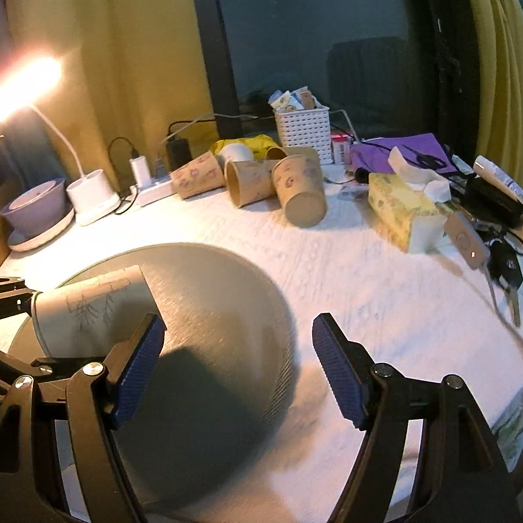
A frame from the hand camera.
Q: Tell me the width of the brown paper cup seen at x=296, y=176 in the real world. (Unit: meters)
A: 0.057 m
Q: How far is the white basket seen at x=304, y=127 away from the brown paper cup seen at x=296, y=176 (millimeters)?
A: 199 mm
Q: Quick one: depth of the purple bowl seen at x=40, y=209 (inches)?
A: 15.5 in
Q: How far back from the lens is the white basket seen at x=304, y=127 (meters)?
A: 0.444 m
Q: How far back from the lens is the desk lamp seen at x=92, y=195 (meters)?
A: 0.475 m
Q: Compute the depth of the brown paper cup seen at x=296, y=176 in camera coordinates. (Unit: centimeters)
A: 30.8 cm
